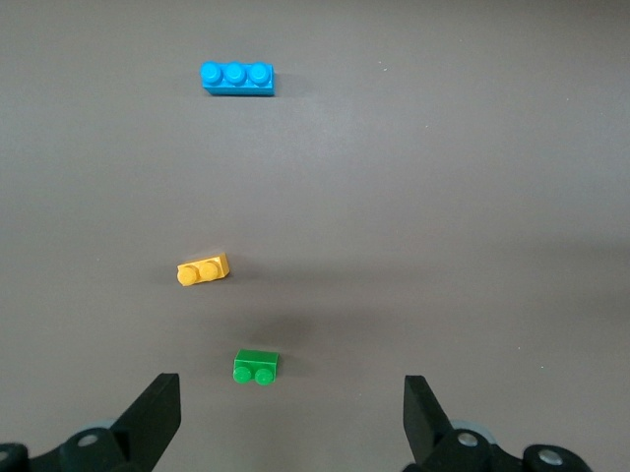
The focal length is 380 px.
In this image, the depth of the point at (222, 81) is roughly 51.0 cm.
The estimated depth of the point at (607, 79) from the camera is 55.5 cm.
The point at (106, 168) sits 55.9 cm from the camera.
The point at (416, 266) is at a depth of 59.1 cm.
The estimated depth of the point at (577, 169) from the camera is 57.4 cm.
